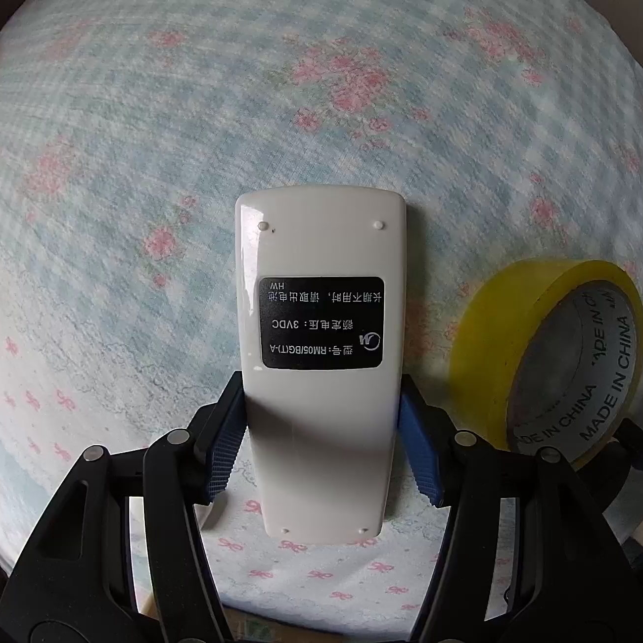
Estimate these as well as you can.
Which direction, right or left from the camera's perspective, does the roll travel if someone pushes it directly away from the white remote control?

Right

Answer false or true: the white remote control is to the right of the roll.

False

